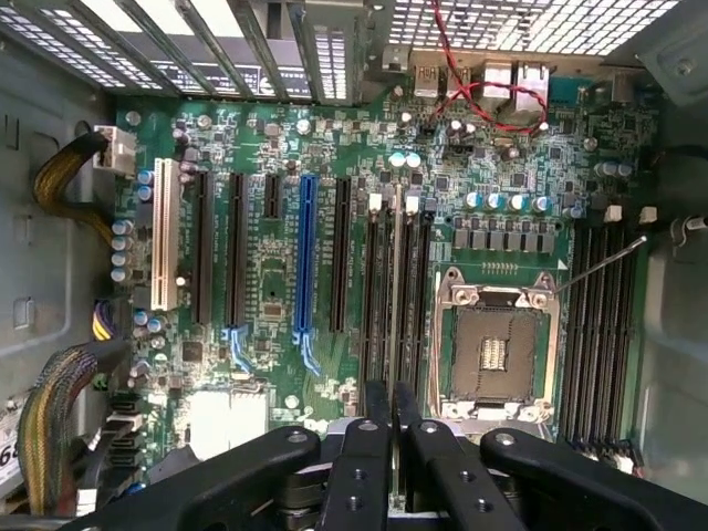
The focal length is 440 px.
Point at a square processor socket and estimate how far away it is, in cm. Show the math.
Position in the image: (492, 344)
Endpoints: (491, 400), (497, 309)
Apparent size = sqrt((497 - 491)^2 + (400 - 309)^2) = 91 px
Physical size ≈ 5.6 cm
Distance from the camera = focal length * physical size / apparent size = 440 * 5.6 / 91 = 27.1 cm
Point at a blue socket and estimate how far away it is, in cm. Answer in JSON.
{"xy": [304, 254], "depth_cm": 24.9}
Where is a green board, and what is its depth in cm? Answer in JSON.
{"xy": [267, 288], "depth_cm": 26.0}
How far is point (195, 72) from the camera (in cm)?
22.4
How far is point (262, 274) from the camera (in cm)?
25.9
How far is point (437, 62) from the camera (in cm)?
23.0
